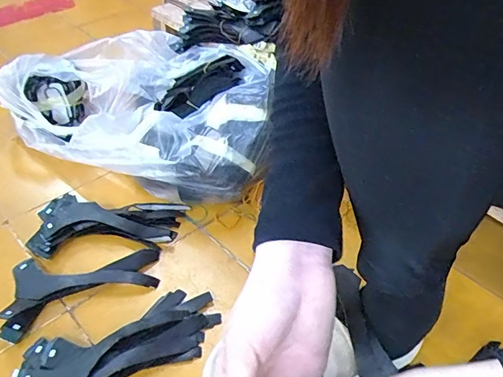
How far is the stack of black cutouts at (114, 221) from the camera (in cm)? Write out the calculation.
Endpoints: (37, 229), (185, 213)
Physical span ≈ 21.2 cm
Span in pixels = sqrt((185 - 37)^2 + (229 - 213)^2) = 149 px
Focal length ≈ 450 px
Depth = focal length * physical span / span in pixels = 450 * 21.2 / 149 = 64.0 cm
